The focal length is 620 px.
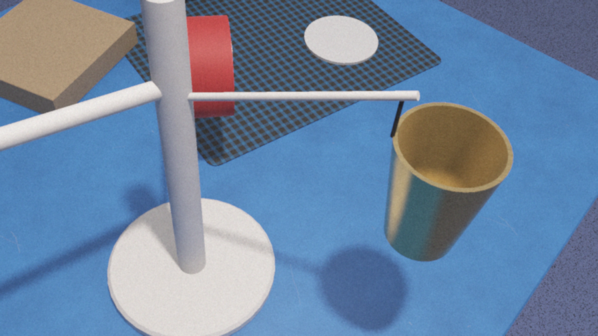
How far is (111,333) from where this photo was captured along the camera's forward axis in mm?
565

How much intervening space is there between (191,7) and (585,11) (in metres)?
1.654

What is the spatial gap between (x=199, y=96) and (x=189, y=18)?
0.638ft

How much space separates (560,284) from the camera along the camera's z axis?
1388 millimetres

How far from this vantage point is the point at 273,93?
0.392 m

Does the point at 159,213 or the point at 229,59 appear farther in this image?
the point at 159,213

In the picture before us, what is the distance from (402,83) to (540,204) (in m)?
0.233

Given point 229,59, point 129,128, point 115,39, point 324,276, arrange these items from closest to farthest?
point 229,59
point 324,276
point 129,128
point 115,39

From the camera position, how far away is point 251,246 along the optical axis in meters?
0.618

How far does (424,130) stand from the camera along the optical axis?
41.2cm

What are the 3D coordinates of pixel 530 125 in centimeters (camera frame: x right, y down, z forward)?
(28.9, -5.4, 77.8)

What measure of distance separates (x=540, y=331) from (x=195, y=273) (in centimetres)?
96.8

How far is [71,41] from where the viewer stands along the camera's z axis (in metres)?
0.765

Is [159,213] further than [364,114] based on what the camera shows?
No

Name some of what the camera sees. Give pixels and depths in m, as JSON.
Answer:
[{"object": "coaster", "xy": [341, 40], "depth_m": 0.850}, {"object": "cup", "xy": [444, 159], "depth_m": 0.429}]

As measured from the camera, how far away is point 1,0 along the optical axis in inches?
74.56

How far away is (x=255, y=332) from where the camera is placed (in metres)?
0.575

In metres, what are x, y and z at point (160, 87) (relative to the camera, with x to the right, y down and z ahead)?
(-0.091, -0.053, 0.410)
